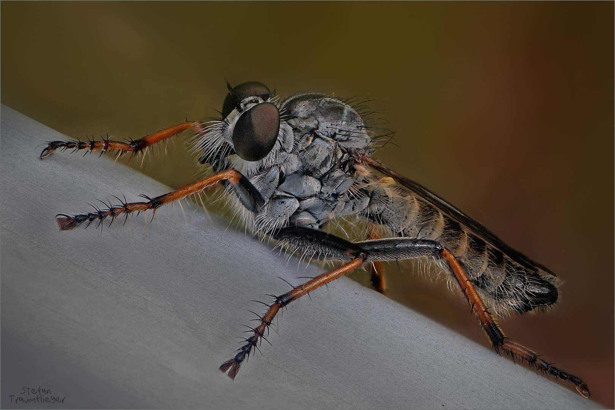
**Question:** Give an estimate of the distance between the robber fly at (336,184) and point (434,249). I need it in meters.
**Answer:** 0.004 m

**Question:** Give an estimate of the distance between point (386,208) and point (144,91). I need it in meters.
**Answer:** 0.011 m

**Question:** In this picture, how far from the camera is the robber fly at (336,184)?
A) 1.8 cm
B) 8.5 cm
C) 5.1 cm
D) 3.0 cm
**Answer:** A

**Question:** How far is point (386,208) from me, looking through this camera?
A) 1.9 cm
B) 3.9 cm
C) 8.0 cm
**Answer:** A

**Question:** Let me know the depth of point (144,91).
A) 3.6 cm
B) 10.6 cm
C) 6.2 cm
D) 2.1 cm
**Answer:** D

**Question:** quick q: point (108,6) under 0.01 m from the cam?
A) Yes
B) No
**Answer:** B

